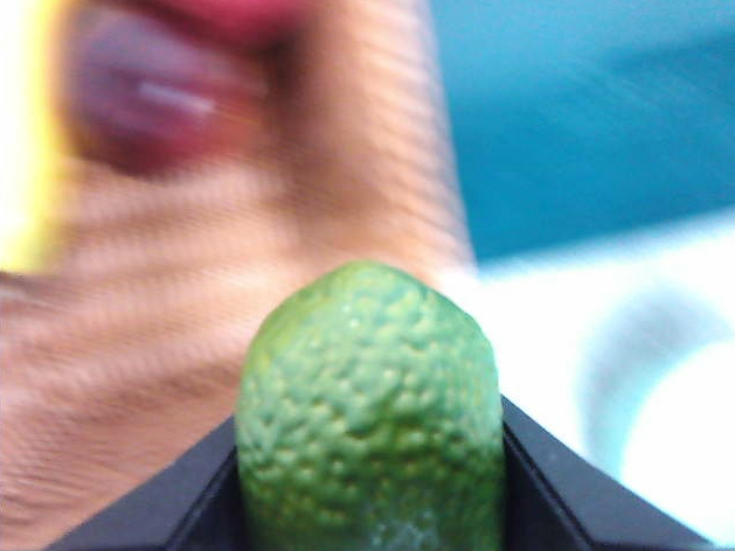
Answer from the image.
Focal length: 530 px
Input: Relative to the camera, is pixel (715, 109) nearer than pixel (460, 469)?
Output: no
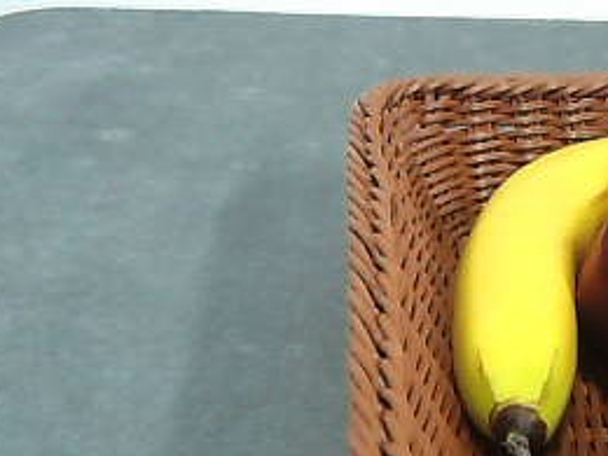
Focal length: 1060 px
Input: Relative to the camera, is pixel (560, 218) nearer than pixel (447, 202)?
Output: yes
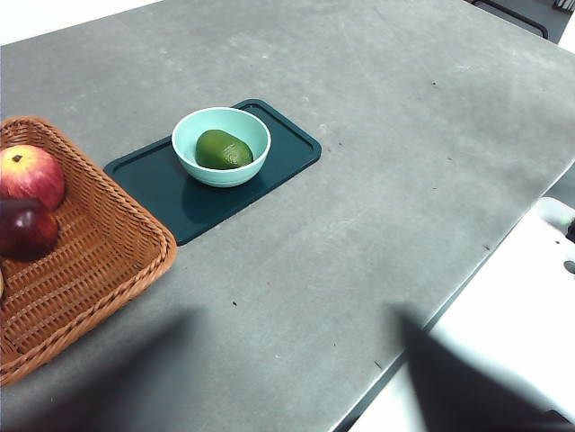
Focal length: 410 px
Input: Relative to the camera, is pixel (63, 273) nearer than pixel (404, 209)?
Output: yes
